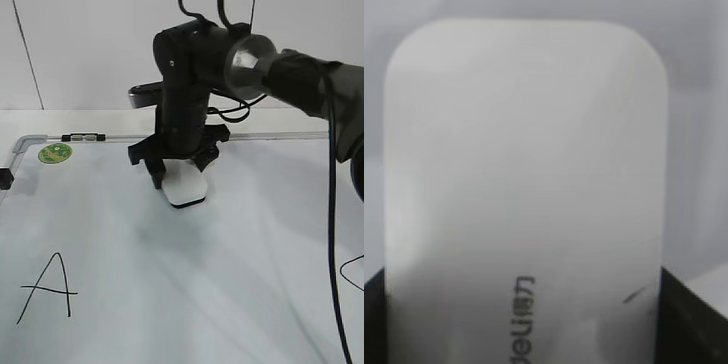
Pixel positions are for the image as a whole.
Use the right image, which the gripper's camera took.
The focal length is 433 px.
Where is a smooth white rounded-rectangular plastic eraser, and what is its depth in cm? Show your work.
Location: (525, 213)
Edges: (385, 222), (662, 222)
Span in pixels = 662 − 385 = 277 px
Physical span ≈ 6.3 cm
Distance = focal length × physical span / span in pixels = 433 × 6.3 / 277 = 9.8 cm
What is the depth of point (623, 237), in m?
0.098
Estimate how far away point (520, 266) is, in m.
0.098
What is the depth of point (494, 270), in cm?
9.8
